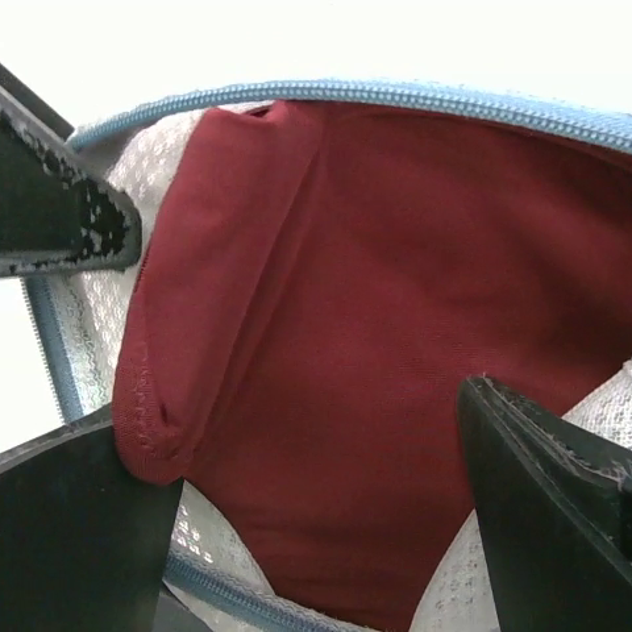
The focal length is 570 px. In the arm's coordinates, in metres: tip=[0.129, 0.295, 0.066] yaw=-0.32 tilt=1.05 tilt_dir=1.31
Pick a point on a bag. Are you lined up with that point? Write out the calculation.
Bag: pixel (416, 236)
Going straight down, the gripper lands at: (325, 385)
Error right in the picture ≈ 0.024 m
Error up in the picture ≈ 0.036 m
Picture right, in the arm's axes = (cos(yaw), sin(yaw)) = (cos(-0.32), sin(-0.32)) = (0.949, -0.315)
Picture up, in the arm's axes = (-sin(yaw), cos(yaw)) = (0.315, 0.949)
Move = error right × picture right + error up × picture up = 0.024 × (0.949, -0.315) + 0.036 × (0.315, 0.949) = (0.034, 0.027) m
Goal = tip + move = (0.129, 0.295) + (0.034, 0.027) = (0.163, 0.322) m
Distance to move = √(0.034² + 0.027²) = 0.043 m
Lined up (within 0.02 m)? 0.043 ≥ 0.02, so no
